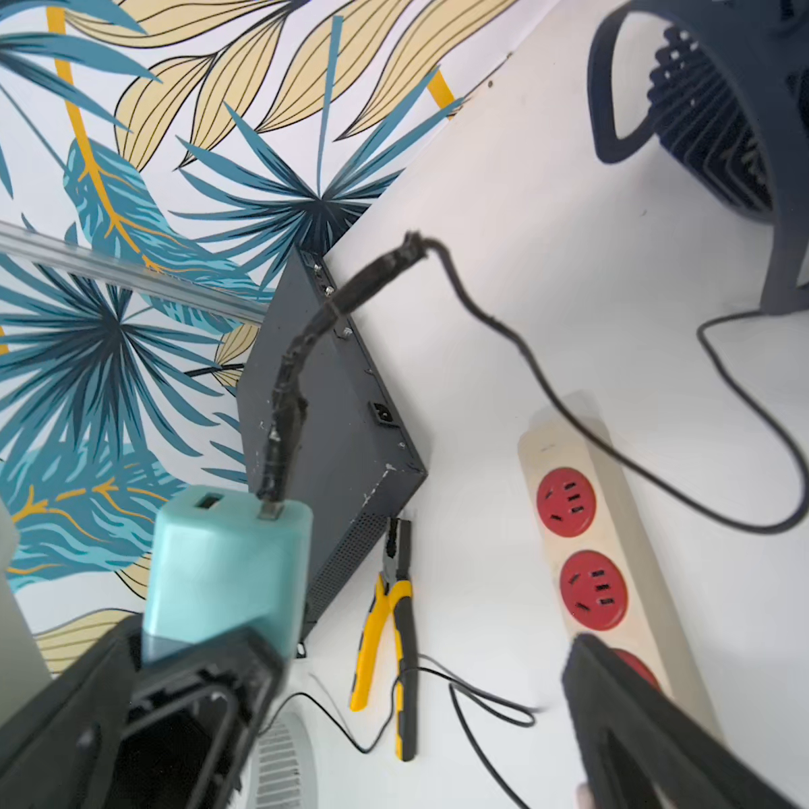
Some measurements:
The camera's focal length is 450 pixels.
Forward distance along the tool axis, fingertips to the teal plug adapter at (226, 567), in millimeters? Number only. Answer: 23
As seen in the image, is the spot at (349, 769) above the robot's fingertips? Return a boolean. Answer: False
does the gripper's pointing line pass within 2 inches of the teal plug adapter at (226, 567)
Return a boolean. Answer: True
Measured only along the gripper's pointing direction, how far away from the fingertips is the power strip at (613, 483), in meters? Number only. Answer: 0.148
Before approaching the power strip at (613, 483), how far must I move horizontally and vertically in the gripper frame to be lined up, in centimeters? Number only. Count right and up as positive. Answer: [14.9, -6.6]
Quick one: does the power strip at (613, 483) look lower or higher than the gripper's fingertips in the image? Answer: Higher
